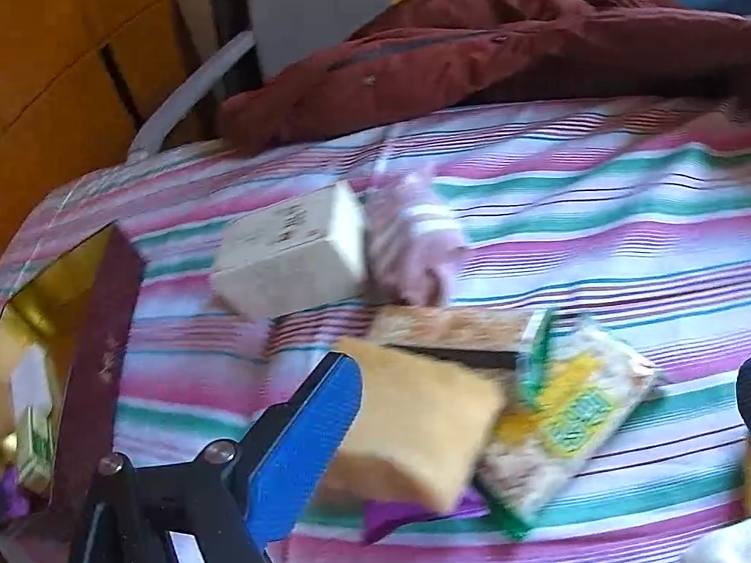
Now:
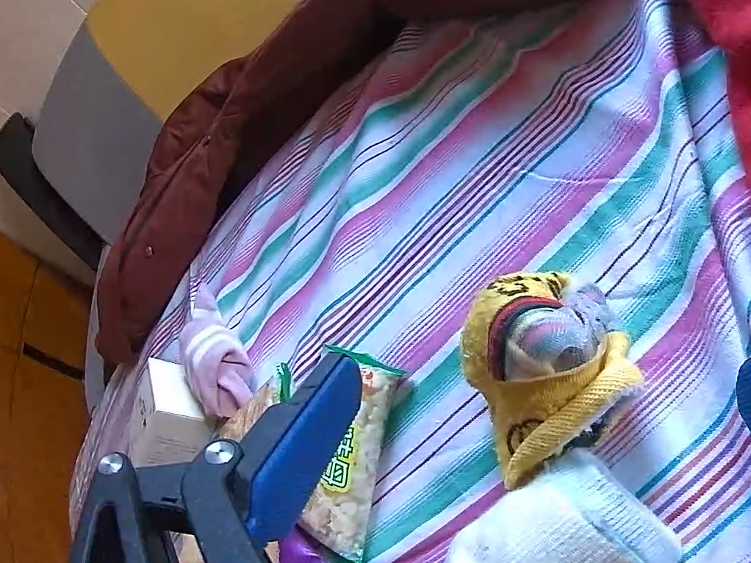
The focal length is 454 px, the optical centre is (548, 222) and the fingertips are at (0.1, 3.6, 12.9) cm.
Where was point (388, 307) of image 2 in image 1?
[660, 317]
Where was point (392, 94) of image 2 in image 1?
[710, 145]
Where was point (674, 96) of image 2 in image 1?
out of view
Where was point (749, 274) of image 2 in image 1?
out of view
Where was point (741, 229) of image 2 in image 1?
out of view
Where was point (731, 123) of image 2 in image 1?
out of view
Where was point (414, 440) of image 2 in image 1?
[649, 440]
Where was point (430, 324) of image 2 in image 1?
[698, 354]
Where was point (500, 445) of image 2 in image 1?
out of view
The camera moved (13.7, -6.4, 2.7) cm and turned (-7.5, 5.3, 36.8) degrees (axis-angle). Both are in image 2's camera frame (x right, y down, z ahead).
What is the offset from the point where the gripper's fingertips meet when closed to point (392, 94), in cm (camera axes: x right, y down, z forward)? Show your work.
Same point in image 1: (710, 145)
Lens distortion: too large to triangulate
Estimated depth ≈ 30.9 cm
Right of the camera ≈ -11.5 cm
Down from the camera ≈ -9.4 cm
From the fingertips = (right, down, depth) - fingertips = (-11.5, -9.4, 30.9) - (0.1, 3.6, 12.9) = (-11.6, -13.0, 18.0) cm
Between the fingers? no
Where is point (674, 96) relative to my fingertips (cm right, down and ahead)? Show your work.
Same point in image 1: out of view, so can't triangulate
Estimated depth ≈ 19.5 cm
Right of the camera ≈ 5.8 cm
Down from the camera ≈ -5.7 cm
From the fingertips = (right, down, depth) - fingertips = (5.8, -5.7, 19.5) - (0.1, 3.6, 12.9) = (5.7, -9.3, 6.6) cm
Between the fingers? no
